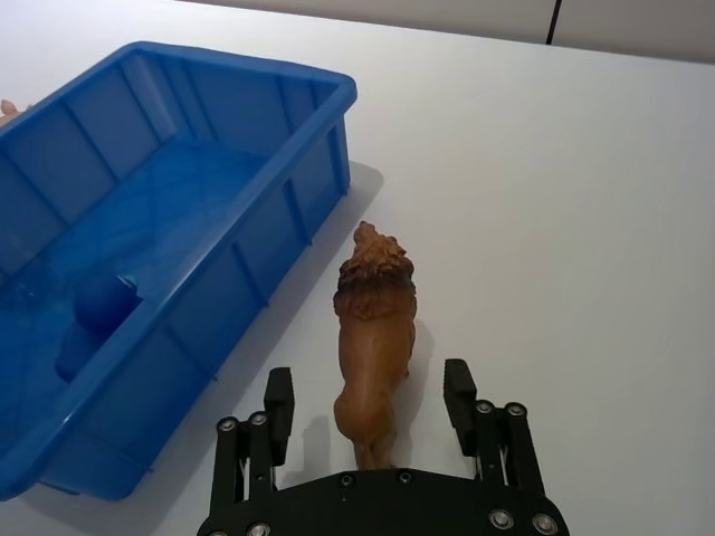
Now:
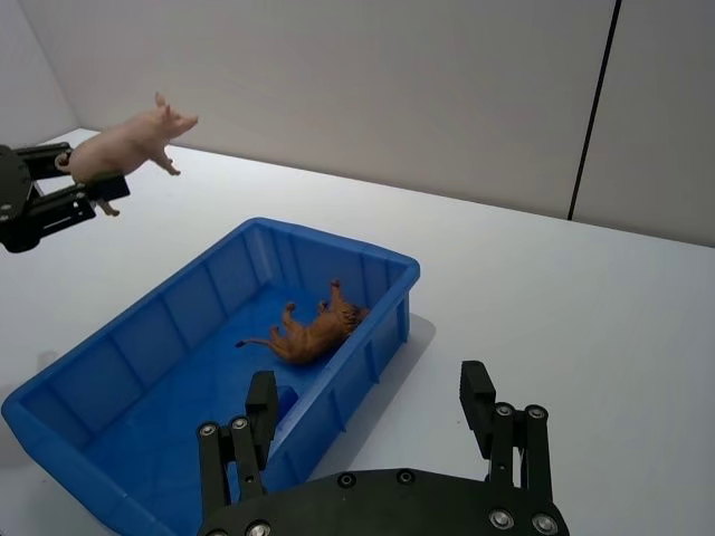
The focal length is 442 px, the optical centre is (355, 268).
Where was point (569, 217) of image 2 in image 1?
[548, 41]
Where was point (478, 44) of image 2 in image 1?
out of view
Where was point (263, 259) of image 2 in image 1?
[158, 104]
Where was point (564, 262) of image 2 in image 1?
[542, 93]
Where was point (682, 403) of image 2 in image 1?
[681, 242]
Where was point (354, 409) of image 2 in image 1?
[280, 277]
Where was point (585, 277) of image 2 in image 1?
[567, 108]
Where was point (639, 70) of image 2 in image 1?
out of view
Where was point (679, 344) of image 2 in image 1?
[679, 176]
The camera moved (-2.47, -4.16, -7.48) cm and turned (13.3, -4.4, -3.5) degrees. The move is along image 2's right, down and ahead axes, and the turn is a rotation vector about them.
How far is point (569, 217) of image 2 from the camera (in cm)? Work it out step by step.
In image 1: (548, 41)
Lens distortion: small
With the camera's turn undone = (548, 41) rotated by (-13.3, 4.4, 3.5) degrees = (582, 165)
Shift in y = 165 - 217 = -52 px
Pixels from centre = 165 - 268 = -103 px
Depth = (focal length × move down - pixels from centre × move ahead) / shift = (442 × (-4.16) - (-103) × (-7.48)) / (-52) = (-1838.72 - 770.44) / (-52) = -2609.16 / (-52) = 50.2 cm
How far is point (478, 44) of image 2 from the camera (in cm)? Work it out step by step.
In image 1: out of view, so can't triangulate
Estimated depth ≈ 43.6 cm
